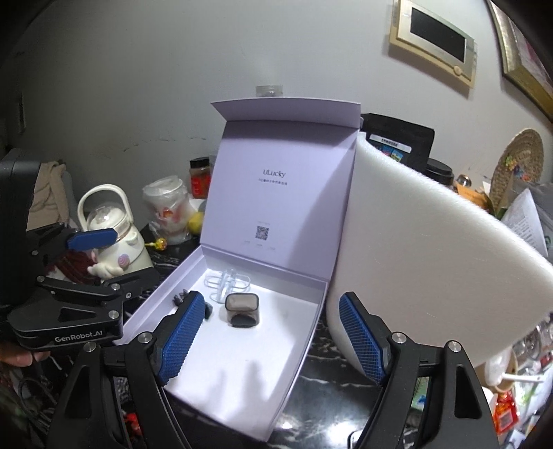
**what depth is the spot at <366, 232> at
[centimetres] Just the number.**
19

**Depth-wise, the spot at <300, 406> or the spot at <116, 107>: which comes first?**
spot at <300, 406>

**Is it the spot at <301, 400> or the spot at <292, 240> that's closer to the camera?**
spot at <301, 400>

**which is nearer, the spot at <250, 73> or the spot at <316, 141>**
spot at <316, 141>

**How long would a straight line from the spot at <116, 107> to the spot at <300, 406> be, in centimetres? Just the number.**
90

